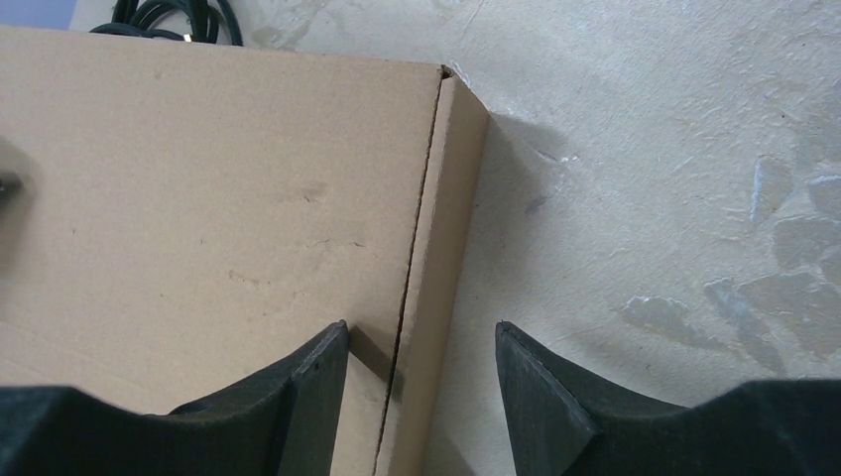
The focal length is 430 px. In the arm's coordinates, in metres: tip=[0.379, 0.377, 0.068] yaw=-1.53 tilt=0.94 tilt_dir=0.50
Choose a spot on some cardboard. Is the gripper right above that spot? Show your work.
Cardboard: pixel (240, 212)
Where the gripper would land: (423, 320)
Error right in the image ≈ -0.064 m
Error up in the image ≈ 0.039 m
Image right, in the arm's axes = (cos(yaw), sin(yaw)) = (cos(-1.53), sin(-1.53)) = (0.041, -0.999)
Image up, in the arm's axes = (-sin(yaw), cos(yaw)) = (0.999, 0.041)
Move = error right * image right + error up * image up = -0.064 * (0.041, -0.999) + 0.039 * (0.999, 0.041) = (0.036, 0.066) m
Goal = tip + move = (0.379, 0.377) + (0.036, 0.066) = (0.415, 0.443) m
Distance to move = sqrt(0.036^2 + 0.066^2) = 0.075 m
Lined up (within 0.02 m)? 0.075 >= 0.02, so no
